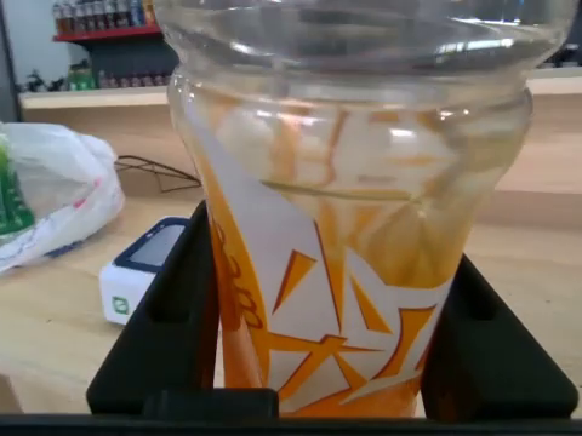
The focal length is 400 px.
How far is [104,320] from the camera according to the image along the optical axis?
0.39m

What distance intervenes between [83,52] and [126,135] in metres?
2.11

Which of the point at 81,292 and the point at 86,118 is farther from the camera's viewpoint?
the point at 86,118

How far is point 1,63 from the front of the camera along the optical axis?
72.1 centimetres

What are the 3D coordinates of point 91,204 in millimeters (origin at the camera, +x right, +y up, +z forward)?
(-273, 19, 537)

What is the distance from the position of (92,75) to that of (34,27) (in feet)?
1.85

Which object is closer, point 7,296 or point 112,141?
point 7,296

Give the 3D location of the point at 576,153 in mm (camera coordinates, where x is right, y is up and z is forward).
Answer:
(401, 91, 566)

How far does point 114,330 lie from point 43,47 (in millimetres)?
2951

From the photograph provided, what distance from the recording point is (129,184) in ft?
2.51

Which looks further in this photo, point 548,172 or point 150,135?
point 150,135

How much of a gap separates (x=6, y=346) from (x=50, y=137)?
1.247ft

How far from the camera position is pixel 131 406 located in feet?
0.20

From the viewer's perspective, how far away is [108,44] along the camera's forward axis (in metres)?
2.39

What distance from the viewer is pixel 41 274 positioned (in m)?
0.48

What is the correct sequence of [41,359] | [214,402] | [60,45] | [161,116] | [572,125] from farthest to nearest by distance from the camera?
[60,45] → [161,116] → [572,125] → [41,359] → [214,402]

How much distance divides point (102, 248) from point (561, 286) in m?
0.54

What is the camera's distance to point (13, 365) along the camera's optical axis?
345 millimetres

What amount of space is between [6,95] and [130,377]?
88.1 centimetres

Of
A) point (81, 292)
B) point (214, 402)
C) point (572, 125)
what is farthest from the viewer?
point (572, 125)

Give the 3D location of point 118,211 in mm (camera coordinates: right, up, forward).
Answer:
(-256, 10, 583)

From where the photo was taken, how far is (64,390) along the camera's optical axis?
323 millimetres

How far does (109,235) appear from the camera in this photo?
1.847 feet
